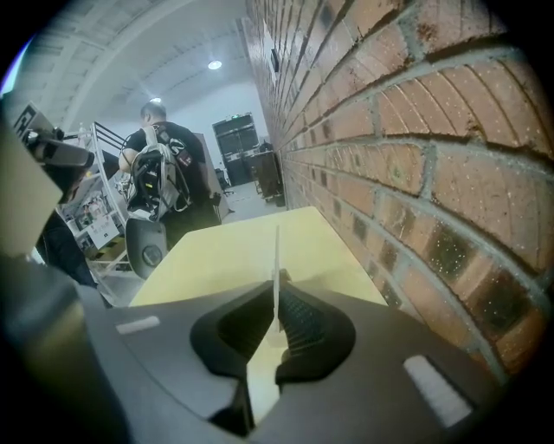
Of pixel x=290, y=224 and pixel x=241, y=101, the shallower in depth is pixel x=290, y=224.
Going straight from pixel x=241, y=101 to pixel x=255, y=223 covers eighteen feet.
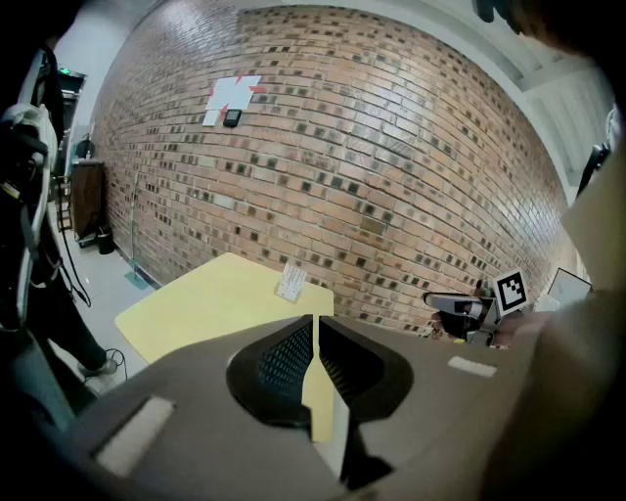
Of the desk at x=205, y=307 and the card at x=290, y=281, the shallower in depth is the desk.
Going straight from pixel x=281, y=111 to the desk at x=205, y=307 covers three feet.
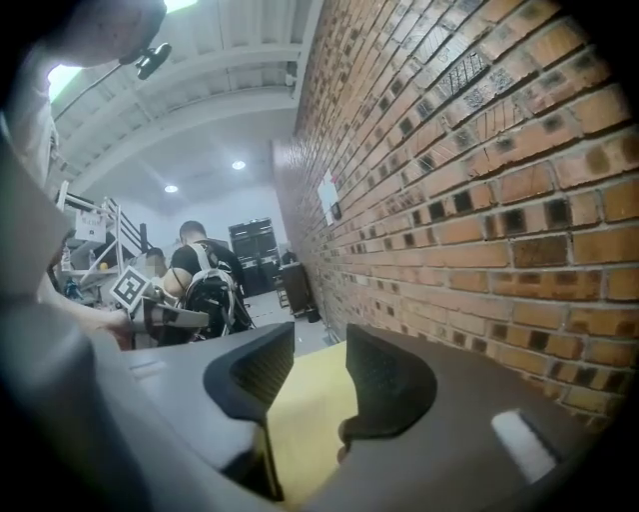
Of pixel x=408, y=255 and pixel x=263, y=185, the shallower in depth is pixel x=408, y=255.
Going straight from pixel x=361, y=322 to pixel x=263, y=185 covers eighteen feet.
